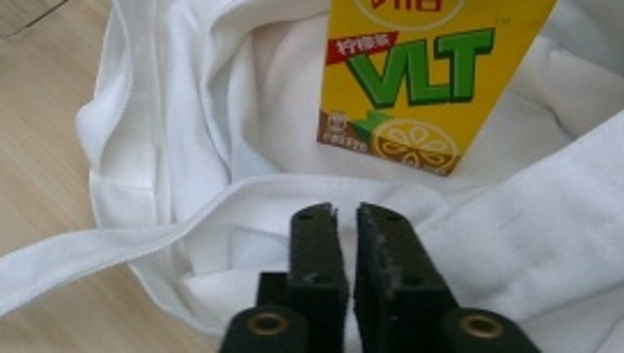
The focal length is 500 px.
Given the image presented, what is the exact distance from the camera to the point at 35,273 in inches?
6.29

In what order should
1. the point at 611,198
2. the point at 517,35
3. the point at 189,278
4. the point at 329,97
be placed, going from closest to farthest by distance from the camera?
the point at 611,198 < the point at 517,35 < the point at 189,278 < the point at 329,97

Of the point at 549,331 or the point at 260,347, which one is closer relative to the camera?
the point at 260,347

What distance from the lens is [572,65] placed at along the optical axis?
0.23 m

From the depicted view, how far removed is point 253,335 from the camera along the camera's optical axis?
0.216 feet

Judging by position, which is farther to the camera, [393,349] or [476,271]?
[476,271]

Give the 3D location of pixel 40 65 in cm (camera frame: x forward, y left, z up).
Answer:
(25.2, 13.8, 5.7)

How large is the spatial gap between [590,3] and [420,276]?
0.717 feet

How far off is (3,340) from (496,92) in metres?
0.21

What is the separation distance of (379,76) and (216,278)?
9.3cm

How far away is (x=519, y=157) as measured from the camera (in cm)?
22.8

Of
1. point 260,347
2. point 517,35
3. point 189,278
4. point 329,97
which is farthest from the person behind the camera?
point 329,97

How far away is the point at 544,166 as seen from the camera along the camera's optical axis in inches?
5.31

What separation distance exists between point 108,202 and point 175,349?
64 mm

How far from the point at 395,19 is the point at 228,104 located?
80 millimetres

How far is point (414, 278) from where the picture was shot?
7.7 centimetres

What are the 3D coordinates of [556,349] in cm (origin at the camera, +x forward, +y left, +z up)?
(14.5, -7.1, -5.1)

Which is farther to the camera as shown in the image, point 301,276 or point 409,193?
point 409,193

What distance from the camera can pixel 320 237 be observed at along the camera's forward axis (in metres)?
0.09

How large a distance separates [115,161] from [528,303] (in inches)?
6.50

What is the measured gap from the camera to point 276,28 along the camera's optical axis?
24.9 cm

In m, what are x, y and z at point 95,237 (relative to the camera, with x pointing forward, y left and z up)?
(0.168, 0.075, -0.021)

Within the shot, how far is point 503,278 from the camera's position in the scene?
132 mm
